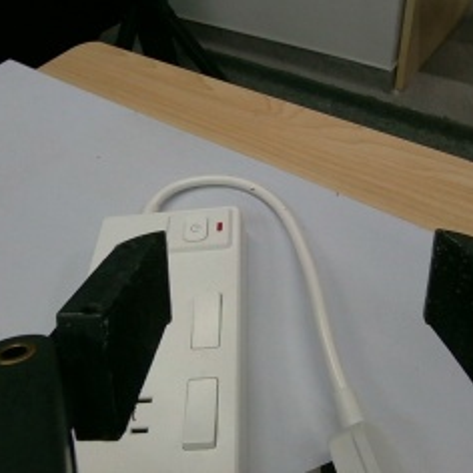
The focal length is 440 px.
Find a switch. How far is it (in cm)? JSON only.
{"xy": [207, 301], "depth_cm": 22.0}
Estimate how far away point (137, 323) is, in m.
0.083
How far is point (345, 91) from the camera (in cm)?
144.2
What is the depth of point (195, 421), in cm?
18.3
